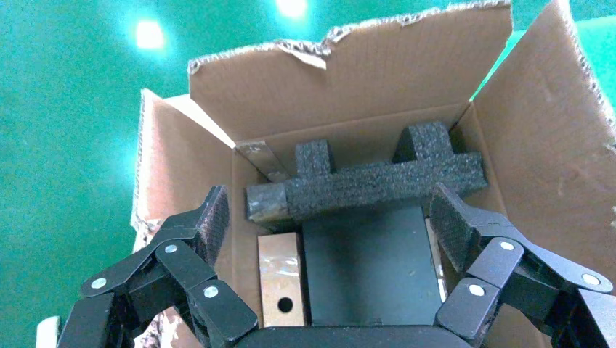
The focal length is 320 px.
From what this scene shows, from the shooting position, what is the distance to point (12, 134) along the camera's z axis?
46.7 centimetres

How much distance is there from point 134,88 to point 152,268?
426 mm

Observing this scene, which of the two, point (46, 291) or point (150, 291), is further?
point (46, 291)

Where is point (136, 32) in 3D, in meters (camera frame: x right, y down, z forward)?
(-0.252, -0.214, 0.460)

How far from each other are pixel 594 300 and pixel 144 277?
129 millimetres

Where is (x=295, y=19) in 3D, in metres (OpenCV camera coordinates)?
(-0.018, -0.215, 0.428)

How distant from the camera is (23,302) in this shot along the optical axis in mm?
428

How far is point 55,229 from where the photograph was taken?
1.431ft

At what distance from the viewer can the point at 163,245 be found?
0.108 m

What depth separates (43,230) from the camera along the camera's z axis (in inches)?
17.27

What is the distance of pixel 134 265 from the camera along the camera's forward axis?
10.1 cm

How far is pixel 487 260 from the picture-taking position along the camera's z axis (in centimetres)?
9.7

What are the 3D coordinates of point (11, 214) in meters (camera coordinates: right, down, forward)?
(-0.426, 0.052, 0.449)

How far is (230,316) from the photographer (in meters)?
0.078

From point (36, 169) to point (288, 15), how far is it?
42.2 cm

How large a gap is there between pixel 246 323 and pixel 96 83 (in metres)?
0.513

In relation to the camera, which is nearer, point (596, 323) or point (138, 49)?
point (596, 323)

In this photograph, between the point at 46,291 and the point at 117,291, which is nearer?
the point at 117,291

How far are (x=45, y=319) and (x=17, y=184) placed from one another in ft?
0.645

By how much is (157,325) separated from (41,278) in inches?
13.71

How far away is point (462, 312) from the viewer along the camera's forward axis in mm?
76
